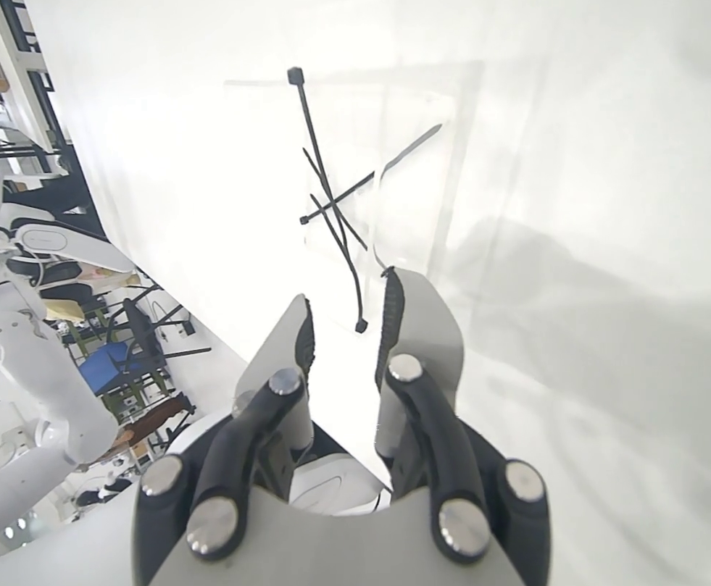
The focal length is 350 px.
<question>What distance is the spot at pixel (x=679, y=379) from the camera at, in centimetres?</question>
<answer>10.4 cm</answer>
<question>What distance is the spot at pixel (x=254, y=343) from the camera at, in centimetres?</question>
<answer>32.5 cm</answer>
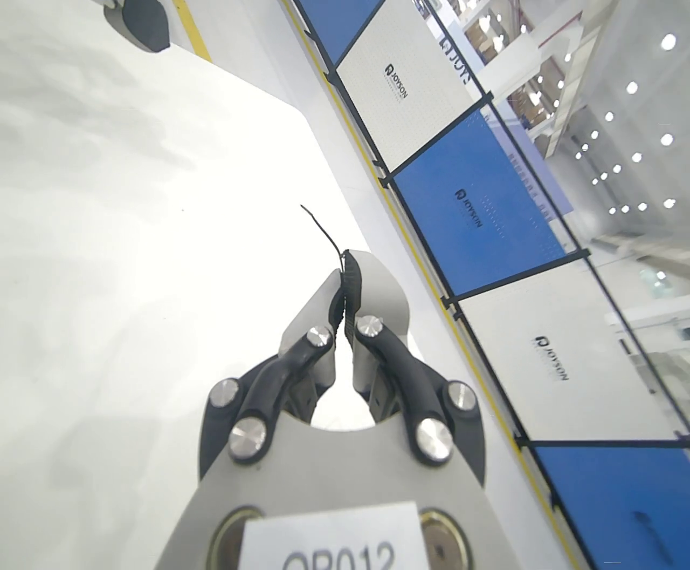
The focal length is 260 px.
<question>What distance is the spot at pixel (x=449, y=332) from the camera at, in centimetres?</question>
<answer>224.0 cm</answer>
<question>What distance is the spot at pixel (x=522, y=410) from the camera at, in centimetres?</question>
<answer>203.2 cm</answer>
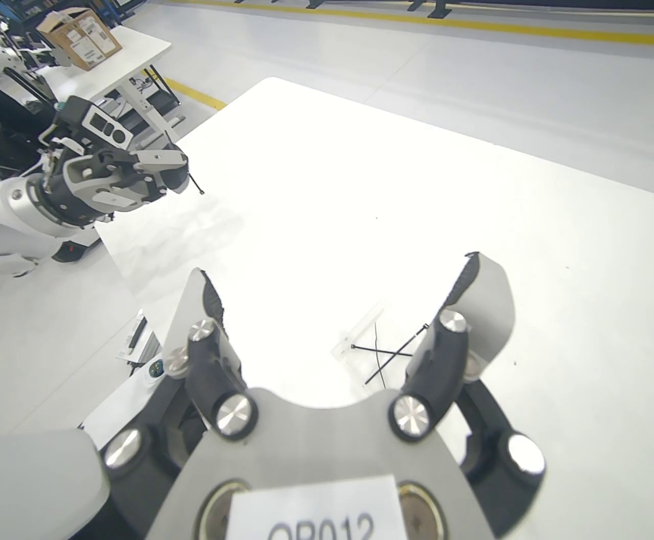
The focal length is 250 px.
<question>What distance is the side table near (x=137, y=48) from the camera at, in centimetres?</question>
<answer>116.0 cm</answer>
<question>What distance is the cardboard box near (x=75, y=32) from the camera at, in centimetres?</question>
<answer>107.4 cm</answer>
